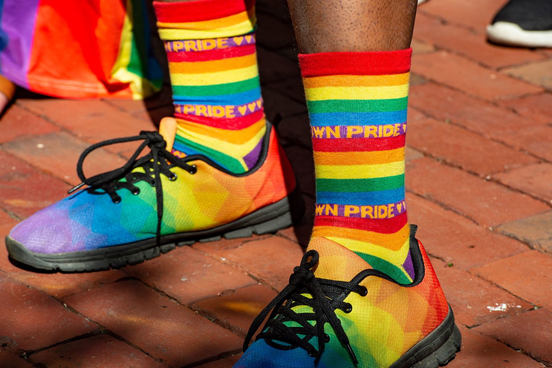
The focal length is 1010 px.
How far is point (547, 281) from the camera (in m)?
0.988
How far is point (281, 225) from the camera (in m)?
1.084
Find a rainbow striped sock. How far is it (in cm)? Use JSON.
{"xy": [360, 153], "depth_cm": 86.4}
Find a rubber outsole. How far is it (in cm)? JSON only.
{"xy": [151, 247], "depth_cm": 103.4}
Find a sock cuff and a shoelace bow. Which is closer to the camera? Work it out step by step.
Sock cuff: pixel (355, 63), depth ≈ 84.3 cm
Shoelace bow: pixel (131, 176), depth ≈ 102.7 cm
Comparison: 84.3 < 102.7
Closer: sock cuff
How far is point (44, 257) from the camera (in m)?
0.989
